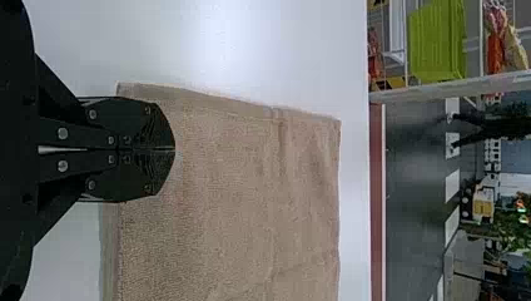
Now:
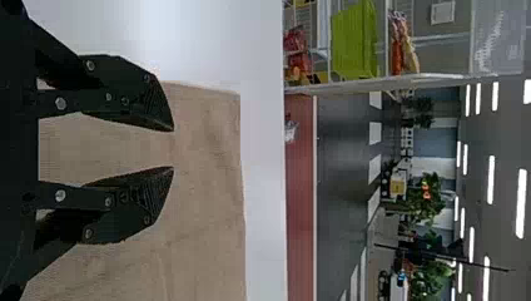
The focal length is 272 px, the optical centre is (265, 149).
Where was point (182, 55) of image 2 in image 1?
[265, 51]
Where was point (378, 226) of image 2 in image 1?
[458, 252]
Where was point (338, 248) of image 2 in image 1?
[410, 274]
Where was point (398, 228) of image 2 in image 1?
[484, 257]
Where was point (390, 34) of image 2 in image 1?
[485, 27]
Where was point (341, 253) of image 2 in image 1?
[413, 280]
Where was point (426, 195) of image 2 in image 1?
[523, 219]
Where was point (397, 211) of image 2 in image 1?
[482, 235]
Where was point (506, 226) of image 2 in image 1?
out of view
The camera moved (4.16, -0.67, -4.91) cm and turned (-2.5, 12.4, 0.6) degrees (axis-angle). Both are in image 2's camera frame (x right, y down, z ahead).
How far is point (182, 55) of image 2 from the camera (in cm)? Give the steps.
Match in image 1: (265, 51)
Lens distortion: small
Corrected for the turn = (265, 51) rotated by (2.5, -12.4, -0.6) degrees = (204, 35)
Disparity in x = 204 - 182 = 22 px
Pixels from centre = 204 - 265 = -61 px
Depth = (focal length × move right - pixels from centre × move ahead) / disparity = (272 × 4.16 - (-61) × (-4.91)) / 22 = (1131.52 - 299.51) / 22 = 832.01 / 22 = 37.8 cm
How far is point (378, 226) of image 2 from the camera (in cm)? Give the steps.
Match in image 1: (458, 252)
Lens distortion: small
Corrected for the turn = (458, 252) rotated by (2.5, -12.4, -0.6) degrees = (379, 226)
Disparity in x = 379 - 378 = 1 px, too small to triangulate
Estimated depth ≈ 765.7 cm
